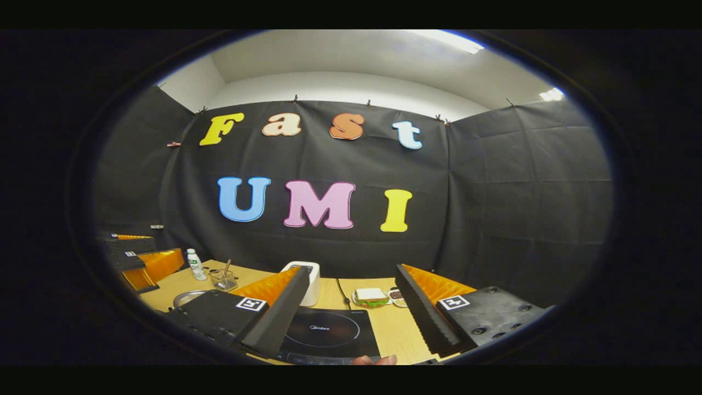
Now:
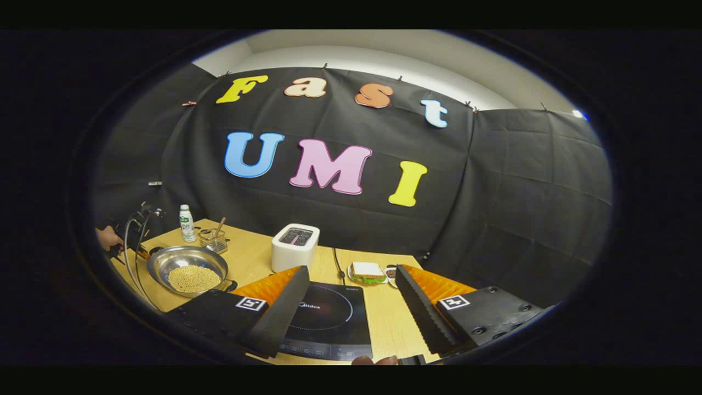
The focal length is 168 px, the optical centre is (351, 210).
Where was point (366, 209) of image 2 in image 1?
[361, 240]
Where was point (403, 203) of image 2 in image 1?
[395, 229]
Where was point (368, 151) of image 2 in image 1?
[352, 186]
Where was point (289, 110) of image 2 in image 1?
[270, 151]
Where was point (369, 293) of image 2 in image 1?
[375, 314]
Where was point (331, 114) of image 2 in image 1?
[310, 153]
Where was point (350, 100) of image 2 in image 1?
[325, 135]
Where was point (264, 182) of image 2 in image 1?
[261, 225]
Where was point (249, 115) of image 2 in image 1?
[234, 158]
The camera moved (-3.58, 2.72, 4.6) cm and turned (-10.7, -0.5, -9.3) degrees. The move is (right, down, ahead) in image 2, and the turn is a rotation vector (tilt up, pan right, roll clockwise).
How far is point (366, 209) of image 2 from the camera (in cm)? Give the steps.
Same point in image 1: (361, 240)
Lens distortion: small
Corrected for the turn = (361, 240) rotated by (10.7, 0.5, 9.3) degrees = (360, 210)
Parallax in x = 360 - 366 = -6 px, too small to triangulate
Estimated depth ≈ 82.2 cm
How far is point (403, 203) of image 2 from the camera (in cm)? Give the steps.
Same point in image 1: (395, 229)
Lens distortion: small
Corrected for the turn = (395, 229) rotated by (10.7, 0.5, 9.3) degrees = (395, 205)
Parallax in x = 395 - 403 = -8 px, too small to triangulate
Estimated depth ≈ 83.0 cm
